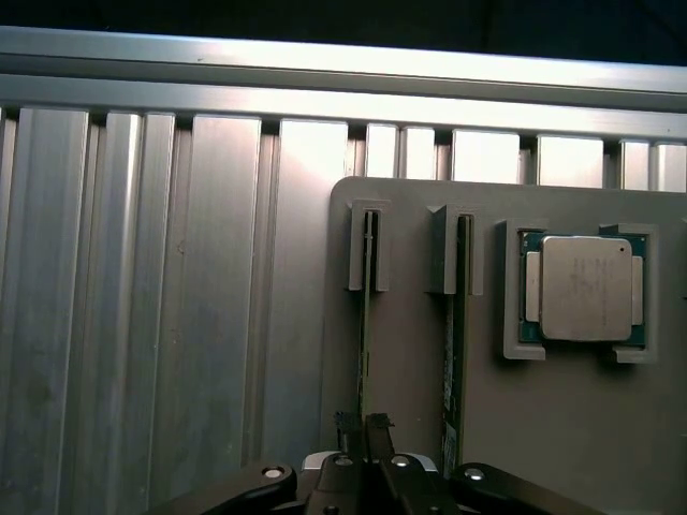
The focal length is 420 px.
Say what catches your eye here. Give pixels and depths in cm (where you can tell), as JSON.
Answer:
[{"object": "ram", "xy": [366, 321]}, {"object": "grey holder", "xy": [413, 377], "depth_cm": 18.2}]

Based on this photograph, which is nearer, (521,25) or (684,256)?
(684,256)

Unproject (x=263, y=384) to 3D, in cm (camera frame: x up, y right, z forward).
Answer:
(-5.4, -3.5, 18.8)

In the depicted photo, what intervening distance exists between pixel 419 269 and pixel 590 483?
0.119 metres

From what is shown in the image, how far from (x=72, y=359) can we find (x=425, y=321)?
15.7 cm

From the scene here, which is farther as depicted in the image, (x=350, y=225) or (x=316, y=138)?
(x=316, y=138)

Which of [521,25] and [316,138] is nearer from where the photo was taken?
[316,138]

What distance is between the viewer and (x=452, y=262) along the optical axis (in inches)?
6.39

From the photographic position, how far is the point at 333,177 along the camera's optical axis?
19.2 cm

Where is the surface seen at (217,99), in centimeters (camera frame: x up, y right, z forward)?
(7.5, -5.8, 19.3)

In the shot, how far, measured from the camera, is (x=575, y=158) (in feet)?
0.642

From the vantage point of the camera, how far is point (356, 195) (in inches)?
7.37

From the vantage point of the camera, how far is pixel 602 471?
182 mm

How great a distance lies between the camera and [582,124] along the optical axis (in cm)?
19.7

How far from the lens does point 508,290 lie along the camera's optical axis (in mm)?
174

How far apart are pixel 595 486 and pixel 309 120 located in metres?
0.206

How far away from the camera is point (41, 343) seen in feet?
0.611

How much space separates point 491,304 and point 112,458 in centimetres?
18.0
